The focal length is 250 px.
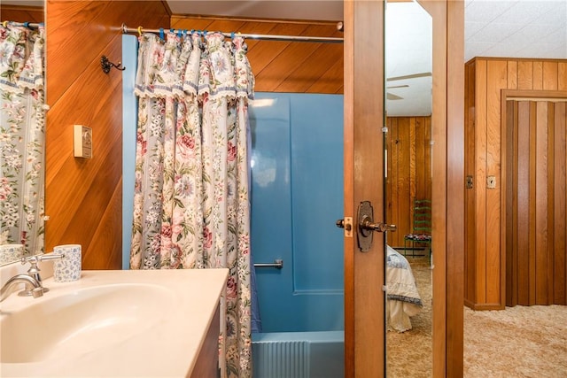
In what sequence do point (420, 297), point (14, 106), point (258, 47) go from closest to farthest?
point (14, 106) → point (420, 297) → point (258, 47)

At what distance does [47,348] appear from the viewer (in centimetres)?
68

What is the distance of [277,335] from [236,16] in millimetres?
2186

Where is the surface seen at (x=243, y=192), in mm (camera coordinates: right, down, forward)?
(-223, 20, 1402)

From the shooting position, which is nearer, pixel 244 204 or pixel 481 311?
pixel 244 204

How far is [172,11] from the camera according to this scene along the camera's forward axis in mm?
1820

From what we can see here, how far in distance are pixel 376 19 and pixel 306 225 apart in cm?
138

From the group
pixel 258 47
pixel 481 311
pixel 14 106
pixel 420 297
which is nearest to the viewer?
pixel 14 106

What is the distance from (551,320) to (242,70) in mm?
3414

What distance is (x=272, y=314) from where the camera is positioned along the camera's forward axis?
73.2 inches

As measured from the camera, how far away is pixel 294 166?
1938mm

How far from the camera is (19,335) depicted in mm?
632

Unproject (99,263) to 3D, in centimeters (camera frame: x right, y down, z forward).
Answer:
(-87, 35, 120)

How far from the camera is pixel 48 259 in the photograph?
788mm

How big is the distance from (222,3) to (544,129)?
3.21 meters

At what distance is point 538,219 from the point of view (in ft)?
8.45

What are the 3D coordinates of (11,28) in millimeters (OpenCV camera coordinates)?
(-792, -468, 740)

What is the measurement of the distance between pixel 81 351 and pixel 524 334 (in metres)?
3.06

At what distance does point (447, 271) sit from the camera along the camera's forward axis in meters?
1.09

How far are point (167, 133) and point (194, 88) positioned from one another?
281 millimetres

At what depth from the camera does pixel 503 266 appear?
2.44m

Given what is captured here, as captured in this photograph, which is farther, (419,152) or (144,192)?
(144,192)

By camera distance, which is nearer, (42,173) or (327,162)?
(42,173)
